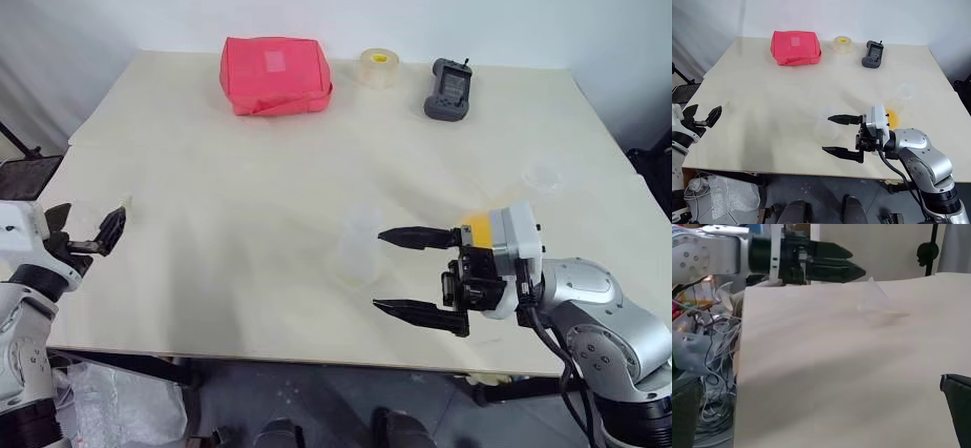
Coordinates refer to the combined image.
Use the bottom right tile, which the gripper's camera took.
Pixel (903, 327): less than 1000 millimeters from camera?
yes
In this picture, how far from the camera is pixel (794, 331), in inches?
approximately 20.3 inches
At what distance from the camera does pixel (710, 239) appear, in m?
approximately 0.398 meters
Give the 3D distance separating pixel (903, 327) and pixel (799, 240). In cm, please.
approximately 21.0 centimeters
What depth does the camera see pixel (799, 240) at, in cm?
approximately 42.5 centimeters
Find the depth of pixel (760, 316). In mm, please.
approximately 570 millimeters
